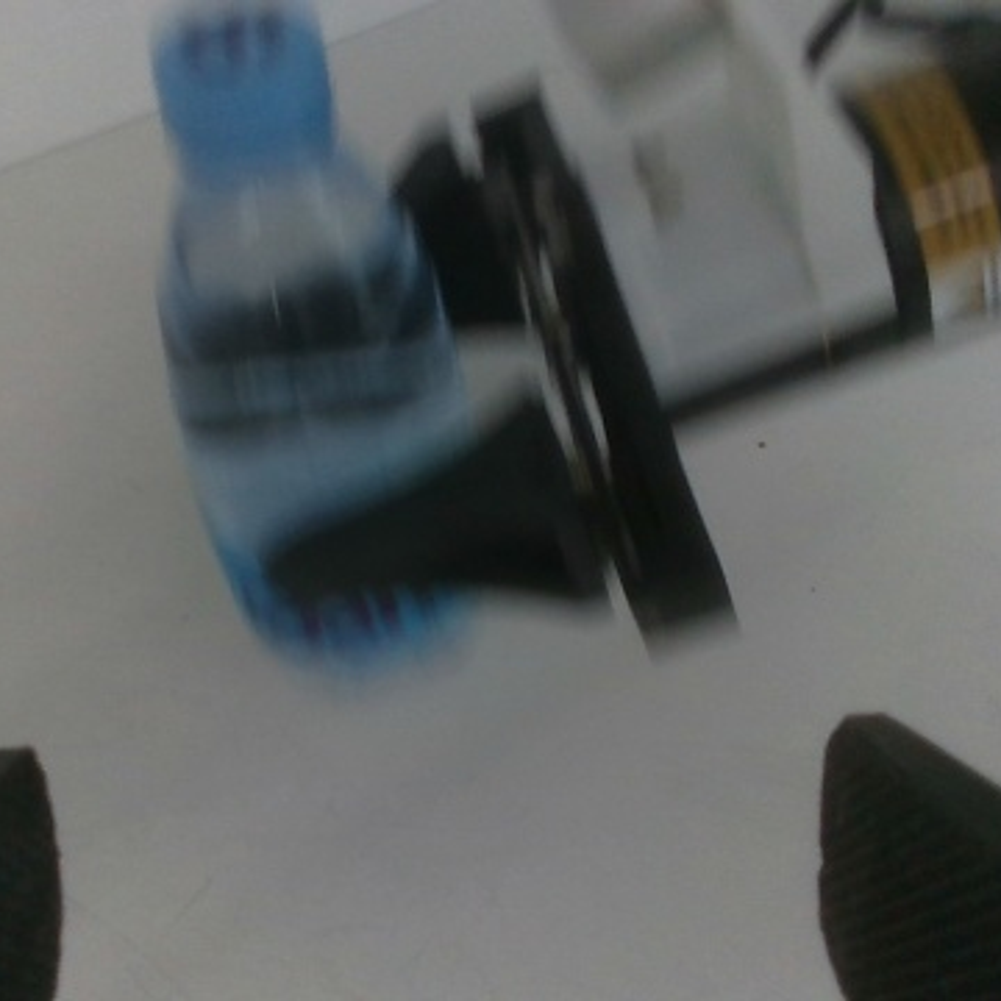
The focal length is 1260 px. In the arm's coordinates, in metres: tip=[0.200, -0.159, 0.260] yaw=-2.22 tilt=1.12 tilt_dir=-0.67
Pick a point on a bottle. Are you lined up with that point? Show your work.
Bottle: at (310, 343)
Where the gripper would land if lowered vertically: below the picture
Offset right in the picture ~ -0.023 m
Offset up in the picture ~ 0.142 m
Picture right, in the arm's axes = (cos(yaw), sin(yaw)) = (cos(-2.22), sin(-2.22)) = (-0.605, -0.797)
Picture up, in the arm's axes = (-sin(yaw), cos(yaw)) = (0.797, -0.605)
Move = offset right * picture right + offset up * picture up = -0.023 * (-0.605, -0.797) + 0.142 * (0.797, -0.605) = (0.127, -0.068) m
New position = tip + move = (0.200, -0.159) + (0.127, -0.068) = (0.327, -0.227) m
Length of the move = sqrt(0.127**2 + (-0.068)**2) = 0.144 m
Lined up (within 0.02 m)? 0.144 >= 0.02, so no
